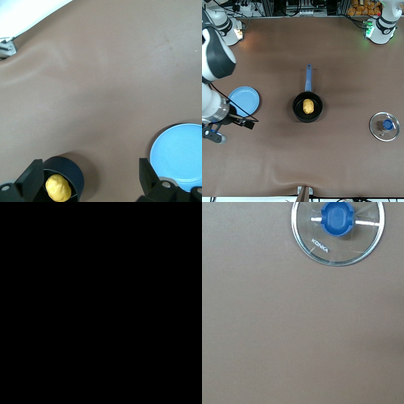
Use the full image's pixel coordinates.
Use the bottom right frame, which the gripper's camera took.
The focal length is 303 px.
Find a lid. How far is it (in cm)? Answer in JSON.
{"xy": [337, 218], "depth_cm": 51.3}
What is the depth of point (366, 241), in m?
0.575
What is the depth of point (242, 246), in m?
0.585
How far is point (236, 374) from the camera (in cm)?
64.3
